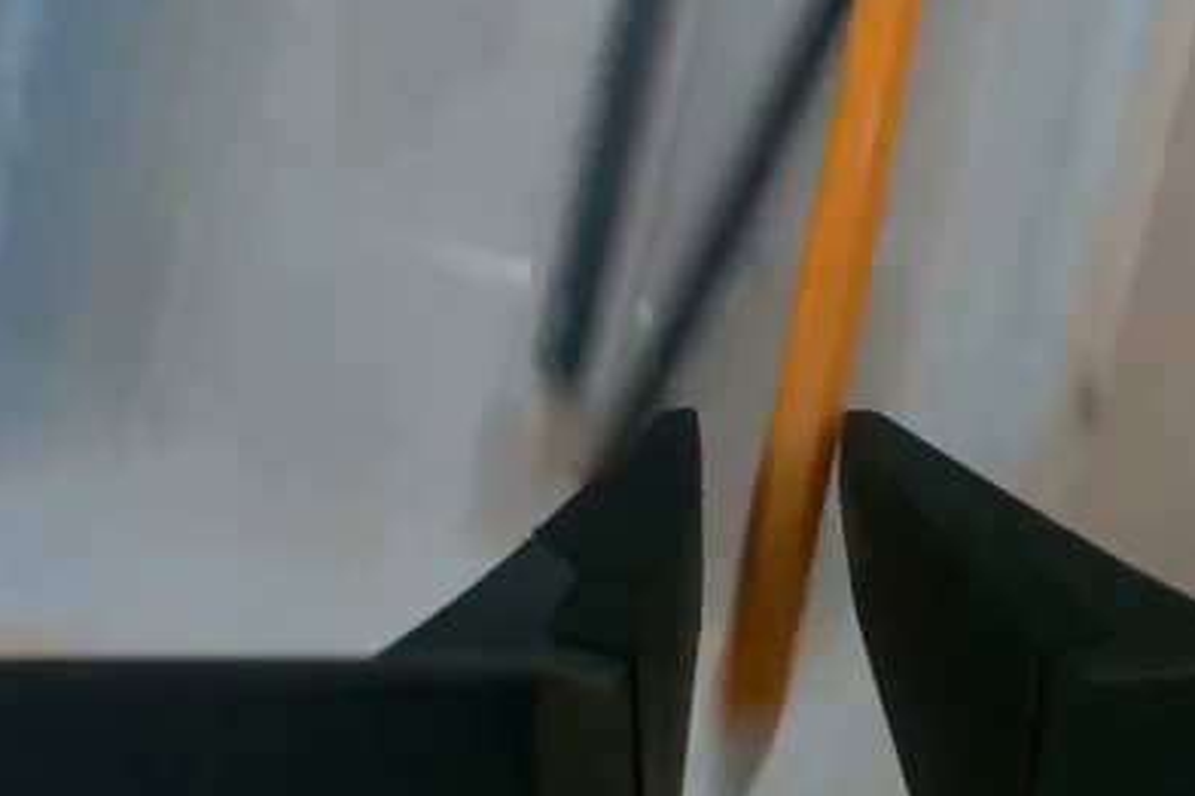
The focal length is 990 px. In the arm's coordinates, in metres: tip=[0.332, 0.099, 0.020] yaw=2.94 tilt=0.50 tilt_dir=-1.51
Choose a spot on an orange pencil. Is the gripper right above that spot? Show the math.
Orange pencil: at (836, 272)
Where the gripper would land: (776, 459)
Gap right in the image ≈ 0.007 m
Gap up in the image ≈ 0.020 m
Image right, in the arm's axes = (cos(yaw), sin(yaw)) = (cos(2.94), sin(2.94)) = (-0.980, 0.200)
Image up, in the arm's axes = (-sin(yaw), cos(yaw)) = (-0.200, -0.980)
Move = gap right * image right + gap up * image up = 0.007 * (-0.980, 0.200) + 0.020 * (-0.200, -0.980) = (-0.011, -0.018) m
Target = tip + move = (0.332, 0.099) + (-0.011, -0.018) = (0.321, 0.081) m
Distance to move = sqrt((-0.011)^2 + (-0.018)^2) = 0.021 m
Lined up (within 0.02 m)? 0.021 >= 0.02, so no
